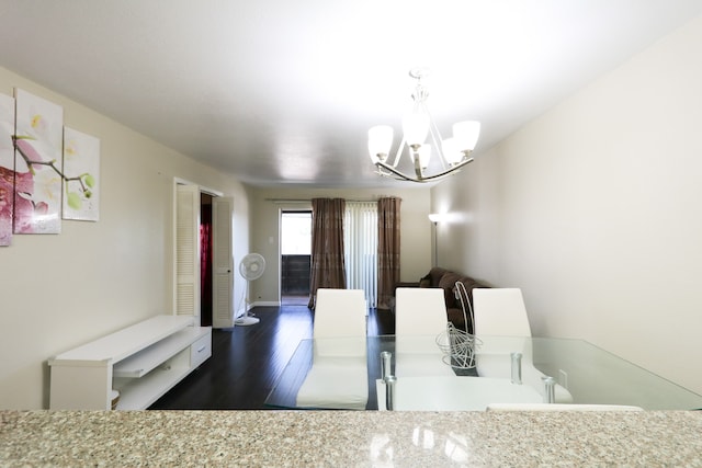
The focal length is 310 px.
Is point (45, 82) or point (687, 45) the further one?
point (45, 82)

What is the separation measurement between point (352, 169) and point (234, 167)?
5.39ft

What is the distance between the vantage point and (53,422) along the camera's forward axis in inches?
26.0

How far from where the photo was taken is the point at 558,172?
235 centimetres

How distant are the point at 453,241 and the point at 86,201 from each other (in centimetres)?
434

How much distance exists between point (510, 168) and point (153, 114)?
3.18 metres

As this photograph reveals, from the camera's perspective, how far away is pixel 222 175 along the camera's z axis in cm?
480

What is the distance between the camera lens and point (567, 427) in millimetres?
659

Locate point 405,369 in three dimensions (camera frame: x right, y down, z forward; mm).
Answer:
(326, 817, 1889)

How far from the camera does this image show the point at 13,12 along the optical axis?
1.33m

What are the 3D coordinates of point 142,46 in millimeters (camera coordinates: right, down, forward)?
(-1040, -933, 1564)

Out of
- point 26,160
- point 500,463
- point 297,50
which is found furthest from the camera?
point 26,160

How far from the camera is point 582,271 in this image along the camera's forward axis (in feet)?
6.98

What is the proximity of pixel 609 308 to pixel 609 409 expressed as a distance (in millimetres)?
1406

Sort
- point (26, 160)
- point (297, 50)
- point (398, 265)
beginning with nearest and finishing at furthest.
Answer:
point (297, 50)
point (26, 160)
point (398, 265)

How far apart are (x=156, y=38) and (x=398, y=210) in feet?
16.2

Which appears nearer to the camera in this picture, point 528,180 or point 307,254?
point 528,180

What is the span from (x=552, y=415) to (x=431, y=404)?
33.5 inches

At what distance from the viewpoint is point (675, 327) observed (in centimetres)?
154

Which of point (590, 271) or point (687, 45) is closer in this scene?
point (687, 45)

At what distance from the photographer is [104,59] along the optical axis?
1691mm

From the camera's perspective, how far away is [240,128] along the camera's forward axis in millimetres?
2771

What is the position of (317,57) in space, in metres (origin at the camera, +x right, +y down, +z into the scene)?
(-0.18, -0.93, 1.66)
